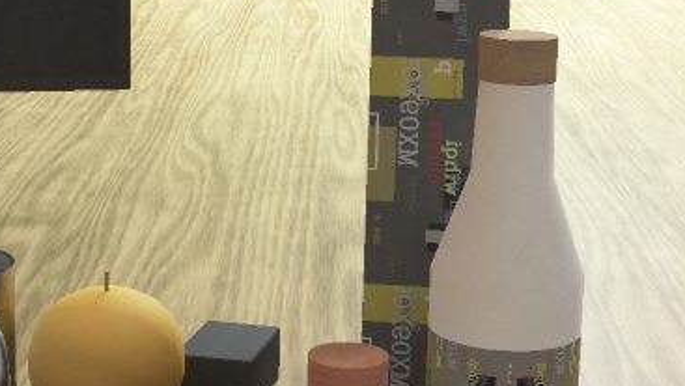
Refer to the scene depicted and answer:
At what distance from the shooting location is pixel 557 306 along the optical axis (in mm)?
639

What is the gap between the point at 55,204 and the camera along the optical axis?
1.316 meters

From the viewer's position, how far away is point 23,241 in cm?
120.6

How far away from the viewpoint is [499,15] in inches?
26.61

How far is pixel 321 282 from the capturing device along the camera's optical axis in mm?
1127

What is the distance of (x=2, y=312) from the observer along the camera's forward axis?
799mm

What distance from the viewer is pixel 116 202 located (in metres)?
1.328

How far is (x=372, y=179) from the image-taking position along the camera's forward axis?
2.283 ft

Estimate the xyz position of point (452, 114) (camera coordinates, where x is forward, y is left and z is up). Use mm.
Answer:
(687, -45, 32)

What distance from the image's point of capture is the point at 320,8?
257.6 centimetres
